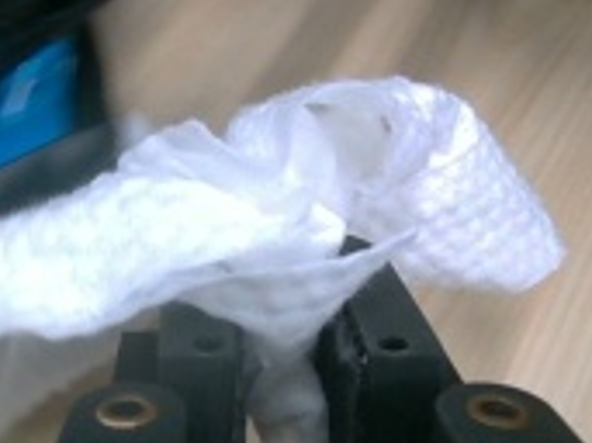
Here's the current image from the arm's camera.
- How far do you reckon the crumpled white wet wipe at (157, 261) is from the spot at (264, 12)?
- 10.6 cm.
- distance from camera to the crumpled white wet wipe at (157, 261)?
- 8.4 cm.
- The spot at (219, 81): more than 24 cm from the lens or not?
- No.
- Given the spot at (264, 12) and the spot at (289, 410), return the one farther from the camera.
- The spot at (264, 12).
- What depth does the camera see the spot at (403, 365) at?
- 7.4 cm.
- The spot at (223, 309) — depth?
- 8.5 cm.
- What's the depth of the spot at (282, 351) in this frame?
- 8.7 cm.
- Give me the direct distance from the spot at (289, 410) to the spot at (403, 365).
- 1.8 cm.
